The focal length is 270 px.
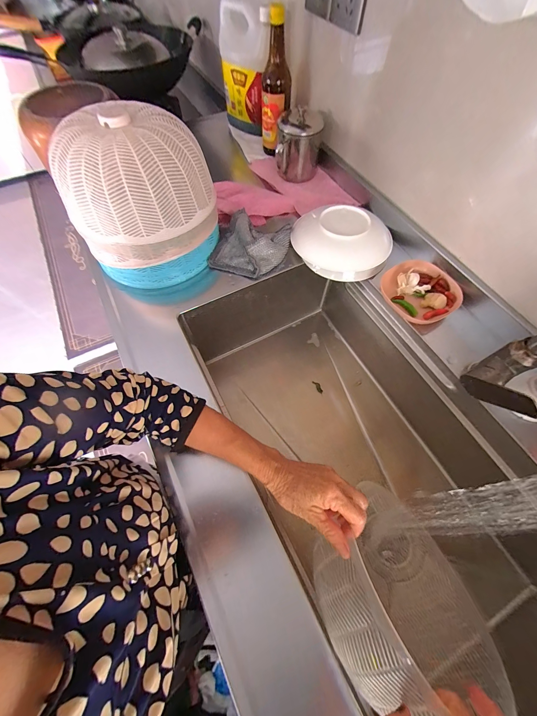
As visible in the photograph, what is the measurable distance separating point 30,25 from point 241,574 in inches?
80.68

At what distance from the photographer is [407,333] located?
1.620 feet

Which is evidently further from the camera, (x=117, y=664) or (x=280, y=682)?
(x=280, y=682)

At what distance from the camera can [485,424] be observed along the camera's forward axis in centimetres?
42.5

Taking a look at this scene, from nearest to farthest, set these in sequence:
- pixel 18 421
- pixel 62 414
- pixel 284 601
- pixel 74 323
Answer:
pixel 18 421 → pixel 62 414 → pixel 284 601 → pixel 74 323

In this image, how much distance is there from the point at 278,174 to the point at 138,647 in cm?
83.1

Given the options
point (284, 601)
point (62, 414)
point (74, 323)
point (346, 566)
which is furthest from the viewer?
point (74, 323)

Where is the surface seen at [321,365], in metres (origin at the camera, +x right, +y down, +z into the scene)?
(0.131, 0.020, 0.673)

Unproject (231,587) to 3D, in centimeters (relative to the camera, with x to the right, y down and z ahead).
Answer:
(-7.7, 47.5, 56.2)

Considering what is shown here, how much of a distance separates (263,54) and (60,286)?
5.030 ft

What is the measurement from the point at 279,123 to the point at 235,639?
3.456ft

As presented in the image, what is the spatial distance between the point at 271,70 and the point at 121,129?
427 millimetres

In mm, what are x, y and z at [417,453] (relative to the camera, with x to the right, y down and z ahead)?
(308, 197, 562)

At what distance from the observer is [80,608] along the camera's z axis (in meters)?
0.183

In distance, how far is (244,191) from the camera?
62.4cm

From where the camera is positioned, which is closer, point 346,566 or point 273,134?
point 346,566

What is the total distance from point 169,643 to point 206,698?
88.3 cm

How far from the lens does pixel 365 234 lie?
0.512 meters

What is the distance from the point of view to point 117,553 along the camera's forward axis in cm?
23.6

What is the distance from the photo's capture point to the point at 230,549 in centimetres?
60.6

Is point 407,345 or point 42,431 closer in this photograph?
point 42,431

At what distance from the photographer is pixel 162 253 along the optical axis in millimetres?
459

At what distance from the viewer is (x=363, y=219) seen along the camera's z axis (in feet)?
1.758
